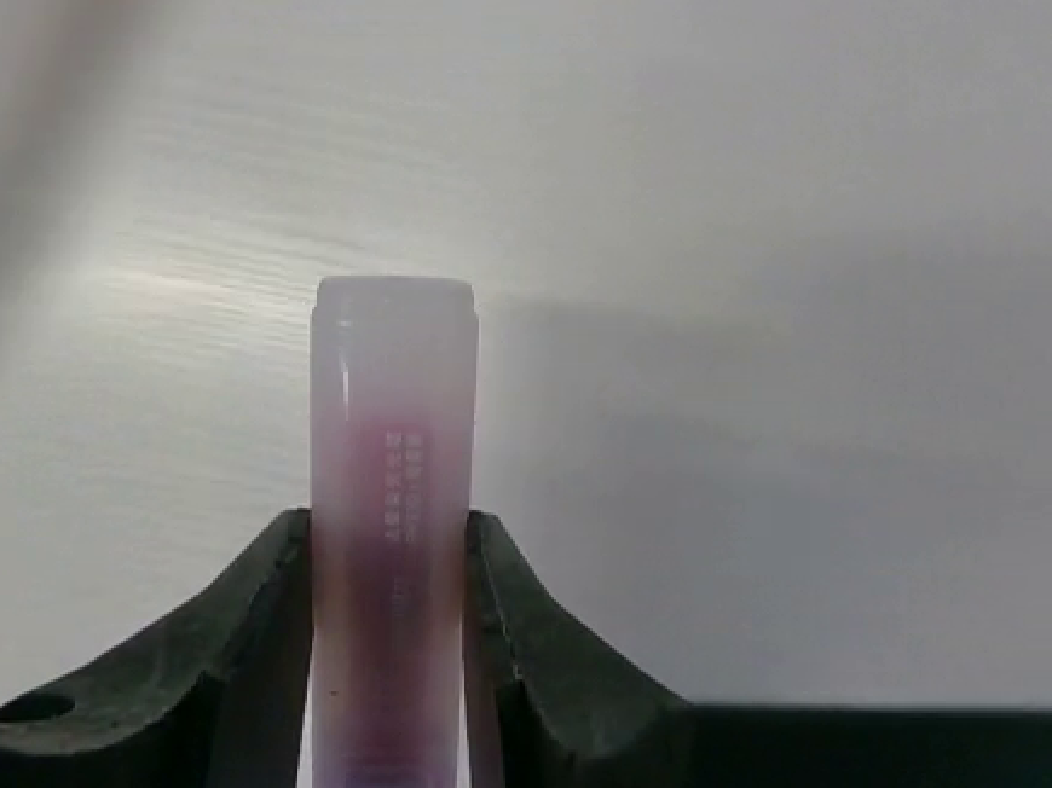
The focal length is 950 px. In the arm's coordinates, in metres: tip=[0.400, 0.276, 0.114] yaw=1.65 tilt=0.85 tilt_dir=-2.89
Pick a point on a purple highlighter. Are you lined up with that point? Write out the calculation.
Purple highlighter: pixel (392, 569)
Spot straight below the gripper: (388, 535)
Gap right in the picture ~ 0.004 m
Gap up in the picture ~ -0.003 m
Picture right, in the arm's axes = (cos(yaw), sin(yaw)) = (cos(1.65), sin(1.65)) = (-0.079, 0.997)
Picture up, in the arm's axes = (-sin(yaw), cos(yaw)) = (-0.997, -0.079)
Move = gap right * picture right + gap up * picture up = 0.004 * (-0.079, 0.997) + (-0.003) * (-0.997, -0.079) = (0.003, 0.004) m
Target = tip + move = (0.400, 0.276) + (0.003, 0.004) = (0.403, 0.280) m
Distance to move = sqrt(0.003**2 + 0.004**2) = 0.005 m
Lined up (within 0.02 m)? 0.005 < 0.02, so yes
